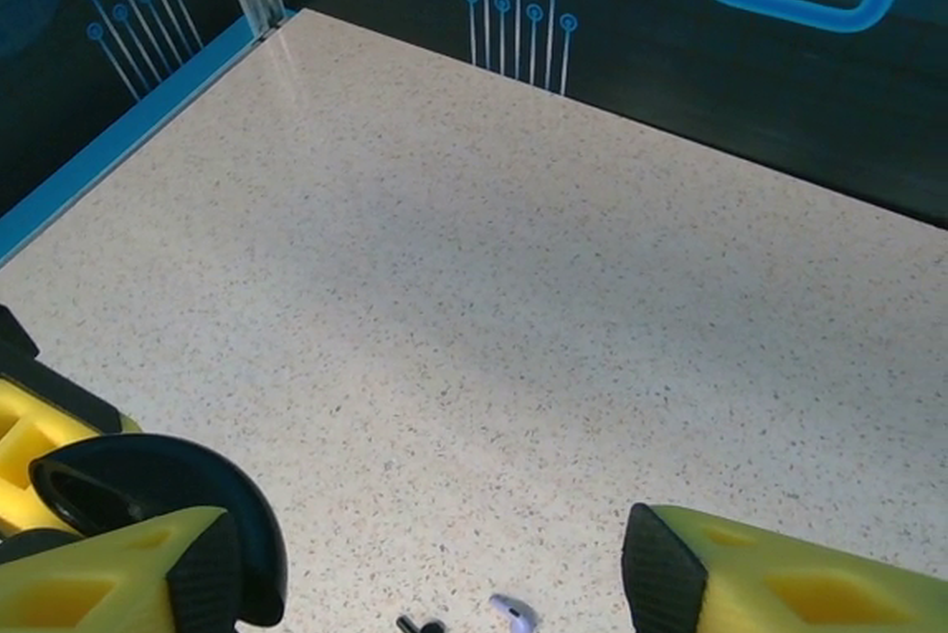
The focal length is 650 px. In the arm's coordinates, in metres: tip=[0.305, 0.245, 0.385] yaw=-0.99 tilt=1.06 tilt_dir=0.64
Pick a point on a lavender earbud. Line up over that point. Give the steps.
Lavender earbud: at (514, 613)
Going straight down, the gripper lands: below the picture
Error right in the picture ≈ 0.014 m
Error up in the picture ≈ 0.042 m
Picture right, in the arm's axes = (cos(yaw), sin(yaw)) = (cos(-0.99), sin(-0.99)) = (0.549, -0.836)
Picture up, in the arm's axes = (-sin(yaw), cos(yaw)) = (0.836, 0.549)
Move = error right × picture right + error up × picture up = 0.014 × (0.549, -0.836) + 0.042 × (0.836, 0.549) = (0.043, 0.011) m
Target = tip + move = (0.305, 0.245) + (0.043, 0.011) = (0.348, 0.256) m
Distance to move = √(0.043² + 0.011²) = 0.044 m
Lined up before moving (within 0.02 m)? 0.044 ≥ 0.02, so no
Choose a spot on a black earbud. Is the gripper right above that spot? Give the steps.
Black earbud: at (420, 632)
Going straight down, the gripper lands: below the picture
Error right in the picture ≈ -0.047 m
Error up in the picture ≈ 0.034 m
Picture right, in the arm's axes = (cos(yaw), sin(yaw)) = (cos(-0.99), sin(-0.99)) = (0.549, -0.836)
Picture up, in the arm's axes = (-sin(yaw), cos(yaw)) = (0.836, 0.549)
Move = error right × picture right + error up × picture up = -0.047 × (0.549, -0.836) + 0.034 × (0.836, 0.549) = (0.003, 0.058) m
Target = tip + move = (0.305, 0.245) + (0.003, 0.058) = (0.308, 0.303) m
Distance to move = √(0.003² + 0.058²) = 0.058 m
Lined up (within 0.02 m)? 0.058 ≥ 0.02, so no
